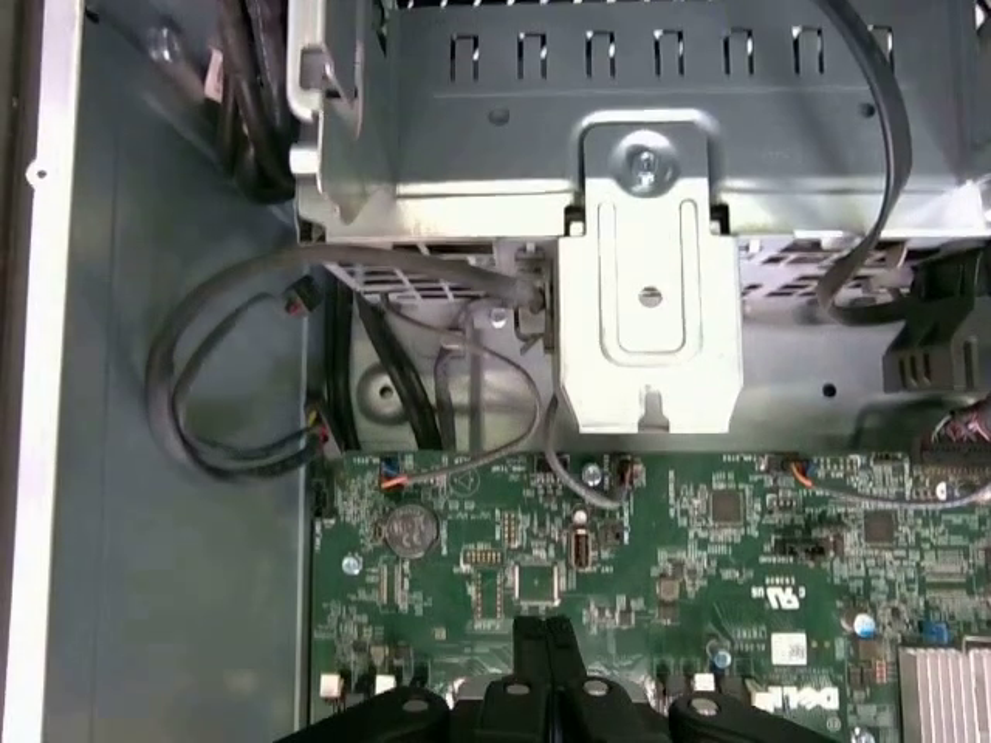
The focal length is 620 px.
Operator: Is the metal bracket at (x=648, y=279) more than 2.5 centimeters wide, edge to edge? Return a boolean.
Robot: true
